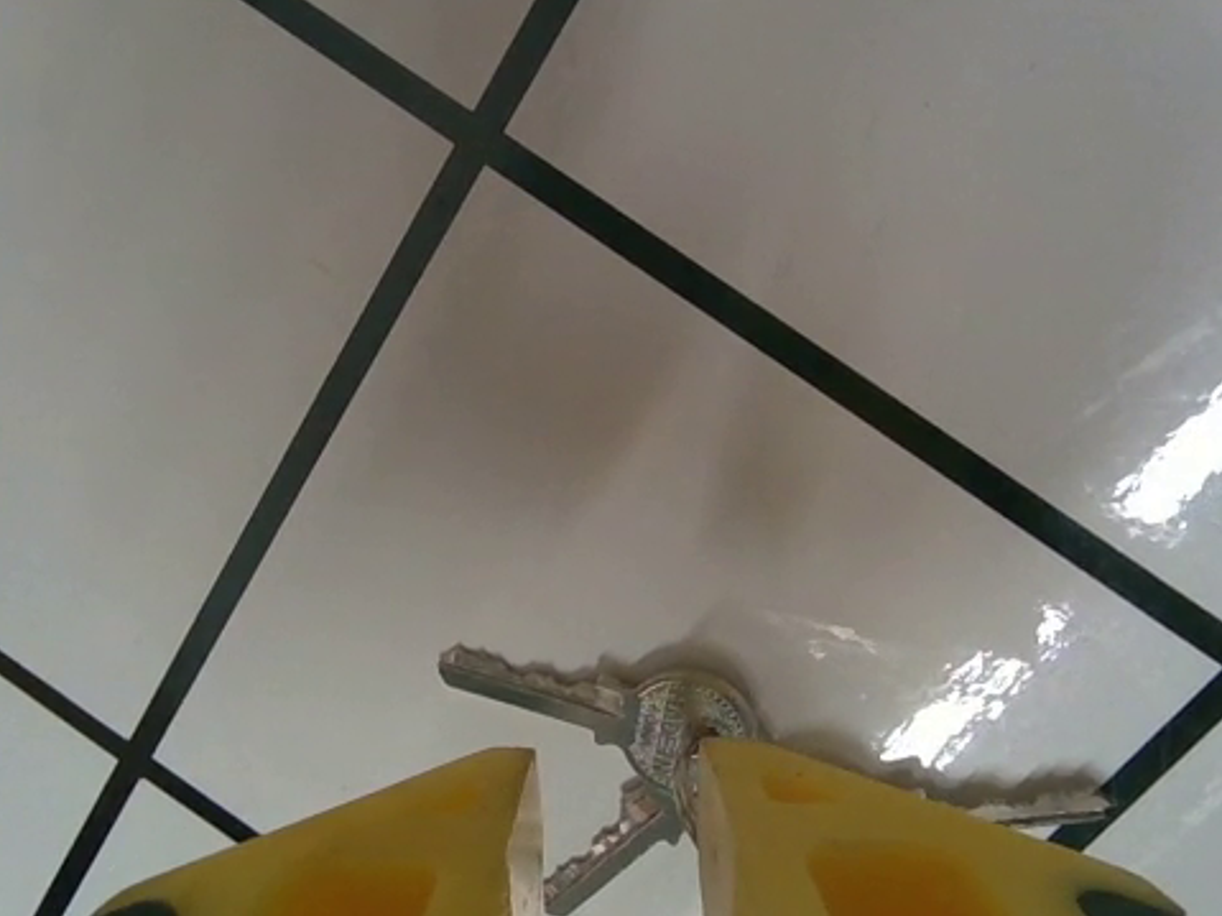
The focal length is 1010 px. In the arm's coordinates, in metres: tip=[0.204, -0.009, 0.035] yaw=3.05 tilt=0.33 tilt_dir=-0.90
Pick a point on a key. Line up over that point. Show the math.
Key: at (649, 822)
Spot straight below the gripper: (667, 659)
Gap right in the image ≈ -0.003 m
Gap up in the image ≈ -0.023 m
Image right, in the arm's axes = (cos(yaw), sin(yaw)) = (cos(3.05), sin(3.05)) = (-0.996, 0.091)
Image up, in the arm's axes = (-sin(yaw), cos(yaw)) = (-0.091, -0.996)
Move = gap right · image right + gap up · image up = -0.003 · (-0.996, 0.091) + (-0.023) · (-0.091, -0.996) = (0.005, 0.023) m
New position = tip + move = (0.204, -0.009) + (0.005, 0.023) = (0.209, 0.014) m
Distance to move = √(0.005² + 0.023²) = 0.024 m
Lined up before moving (within 0.02 m)? 0.024 ≥ 0.02, so no
